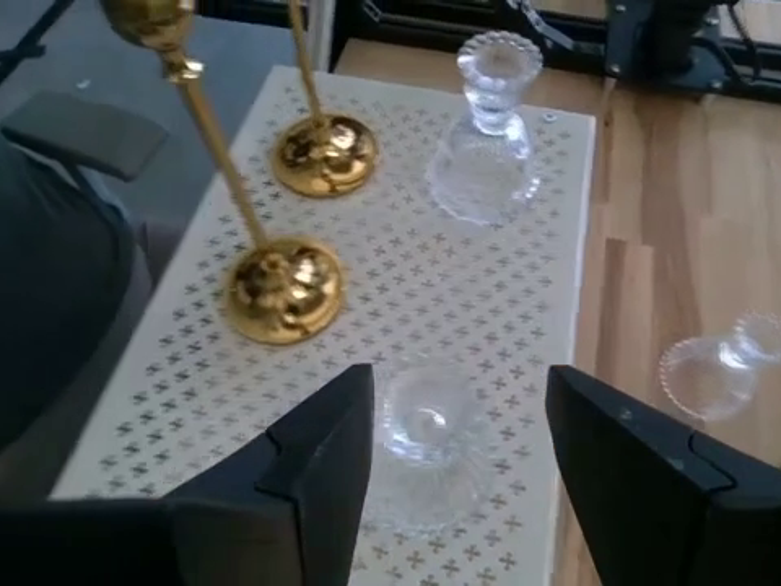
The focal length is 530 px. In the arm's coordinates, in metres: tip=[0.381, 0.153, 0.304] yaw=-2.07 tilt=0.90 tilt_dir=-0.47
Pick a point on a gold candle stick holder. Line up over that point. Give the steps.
Gold candle stick holder: pixel (324, 153)
Going straight down, the gripper lands at: (456, 510)
Error right in the picture ≈ -0.075 m
Error up in the picture ≈ 0.200 m
Picture right, in the arm's axes = (cos(yaw), sin(yaw)) = (cos(-2.07), sin(-2.07)) = (-0.479, -0.878)
Picture up, in the arm's axes = (-sin(yaw), cos(yaw)) = (0.878, -0.479)
Move = error right × picture right + error up × picture up = -0.075 × (-0.479, -0.878) + 0.200 × (0.878, -0.479) = (0.212, -0.030) m
New position = tip + move = (0.381, 0.153) + (0.212, -0.030) = (0.593, 0.123) m
Length of the move = √(0.212² + (-0.030)²) = 0.214 m
Lined up before the move (within 0.02 m)? 0.214 ≥ 0.02, so no
